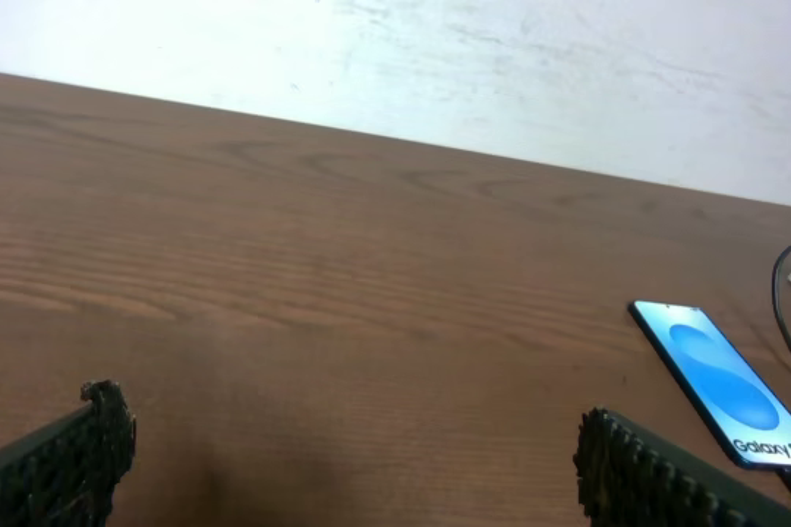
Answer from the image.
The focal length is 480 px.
> To grab the phone at pixel x=763, y=438, do I steer left or right?
right
> What is the up/down distance the TCP must travel in the tool frame to align with the phone at pixel x=763, y=438?
18.1 cm down
